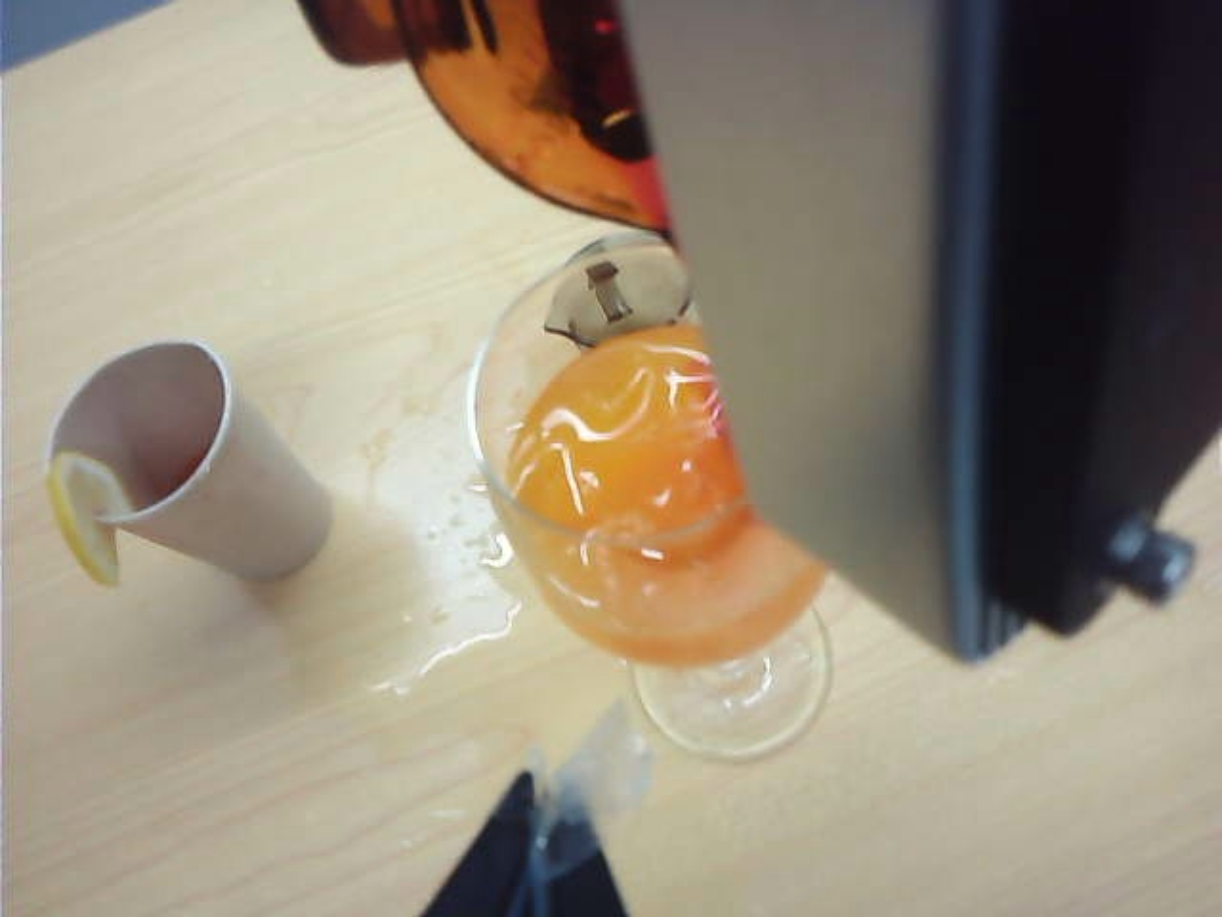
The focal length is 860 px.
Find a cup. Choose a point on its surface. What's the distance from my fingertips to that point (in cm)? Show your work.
Where the fingertips would meet: at (542, 808), depth ≈ 9.5 cm
Cup: at (218, 488), depth ≈ 31.4 cm
Ahead = object depth - fingertip depth = 31.4 - 9.5 = 21.9 cm
Right of the fingertips ≈ -13.8 cm
Down from the fingertips ≈ -2.8 cm
Distance = sqrt(ahead^2 + right^2 + down^2) = sqrt(21.9^2 + (-13.8)^2 + (-2.8)^2) = 26.0 cm
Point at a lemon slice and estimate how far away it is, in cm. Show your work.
Location: (83, 486)
Edge pixels: (62, 451), (118, 562)
Size in pixels = sqrt((118 - 62)^2 + (562 - 451)^2) = 124 px
Physical size ≈ 4.3 cm
Distance = focal length * physical size / size in pixels = 860 * 4.3 / 124 = 29.8 cm
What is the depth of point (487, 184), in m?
0.475
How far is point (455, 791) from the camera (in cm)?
33.0
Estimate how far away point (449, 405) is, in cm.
41.2
